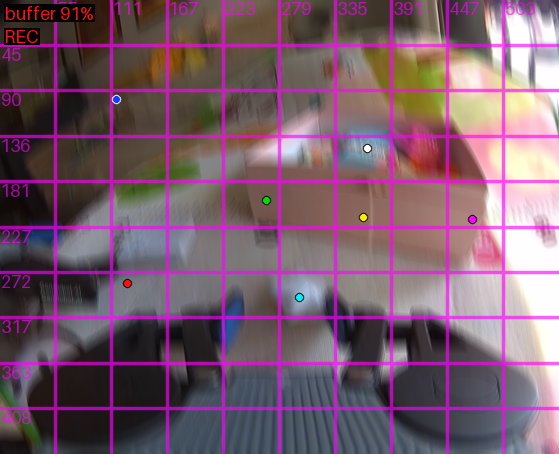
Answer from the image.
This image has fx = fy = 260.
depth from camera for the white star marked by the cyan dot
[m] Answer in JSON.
{"value_m": 0.141}
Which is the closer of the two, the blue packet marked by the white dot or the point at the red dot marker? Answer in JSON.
{"value": "point at the red dot marker"}
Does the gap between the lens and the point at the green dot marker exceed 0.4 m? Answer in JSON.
{"value": false}
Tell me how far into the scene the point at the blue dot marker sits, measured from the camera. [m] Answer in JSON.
{"value_m": 1.430}
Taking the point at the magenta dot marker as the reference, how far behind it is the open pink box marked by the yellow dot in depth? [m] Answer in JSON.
{"value_m": 0.044}
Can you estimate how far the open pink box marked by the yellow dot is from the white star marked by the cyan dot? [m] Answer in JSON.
{"value_m": 0.092}
